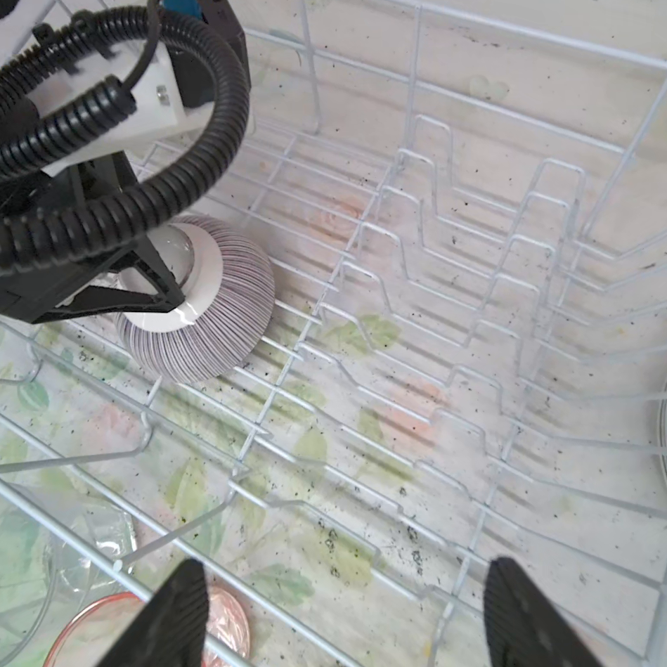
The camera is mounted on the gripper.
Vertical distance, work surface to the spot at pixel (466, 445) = 0 millimetres
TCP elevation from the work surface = 221 millimetres
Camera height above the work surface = 325 millimetres
